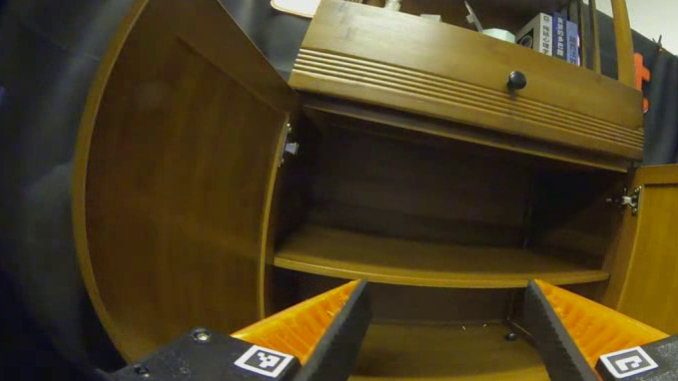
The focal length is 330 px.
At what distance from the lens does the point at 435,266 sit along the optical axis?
0.437 m

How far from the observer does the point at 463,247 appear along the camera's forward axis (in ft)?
1.969

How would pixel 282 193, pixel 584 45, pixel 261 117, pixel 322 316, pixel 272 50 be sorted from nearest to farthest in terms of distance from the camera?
pixel 322 316 → pixel 261 117 → pixel 282 193 → pixel 584 45 → pixel 272 50

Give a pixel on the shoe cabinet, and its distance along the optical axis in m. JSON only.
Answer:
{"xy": [452, 195], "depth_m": 0.651}

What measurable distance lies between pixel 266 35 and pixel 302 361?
2.601 ft

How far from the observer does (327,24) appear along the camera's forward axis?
341 millimetres

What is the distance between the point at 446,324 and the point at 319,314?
71.9 centimetres

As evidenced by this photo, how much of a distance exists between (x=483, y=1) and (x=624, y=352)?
2.908ft

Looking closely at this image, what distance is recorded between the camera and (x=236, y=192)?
0.920ft

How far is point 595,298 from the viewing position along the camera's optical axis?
391mm

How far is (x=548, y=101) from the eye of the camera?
327 mm

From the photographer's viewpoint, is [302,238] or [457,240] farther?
[457,240]

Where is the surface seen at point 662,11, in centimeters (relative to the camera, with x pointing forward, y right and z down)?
(64.8, 141.6, -92.0)

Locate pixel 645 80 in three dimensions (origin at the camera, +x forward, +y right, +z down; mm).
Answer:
(645, 1020, -405)

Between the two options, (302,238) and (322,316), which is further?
(302,238)

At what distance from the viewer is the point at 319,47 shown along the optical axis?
13.40 inches

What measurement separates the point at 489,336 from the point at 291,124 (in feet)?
2.277

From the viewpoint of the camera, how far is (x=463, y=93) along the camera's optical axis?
0.334m
